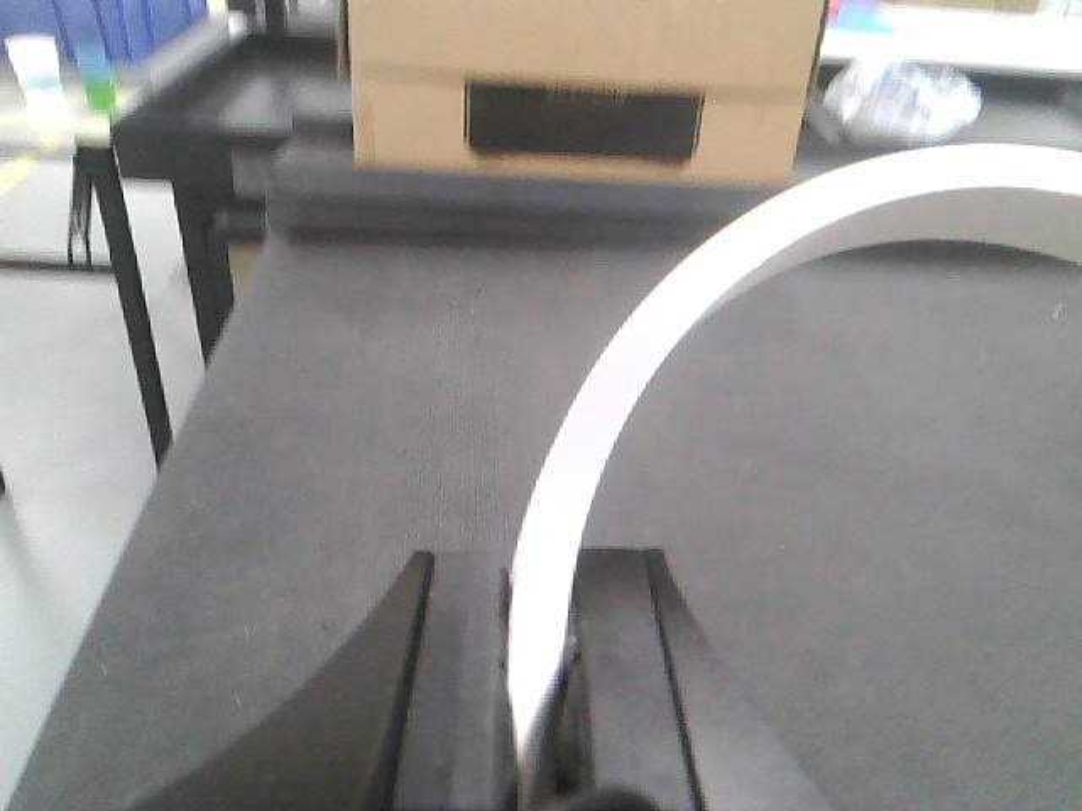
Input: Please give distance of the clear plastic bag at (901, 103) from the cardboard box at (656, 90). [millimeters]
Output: roughly 951 millimetres
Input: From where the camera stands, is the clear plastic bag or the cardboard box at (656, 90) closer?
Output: The cardboard box, I think.
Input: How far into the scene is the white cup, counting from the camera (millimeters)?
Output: I'd say 1296 millimetres.
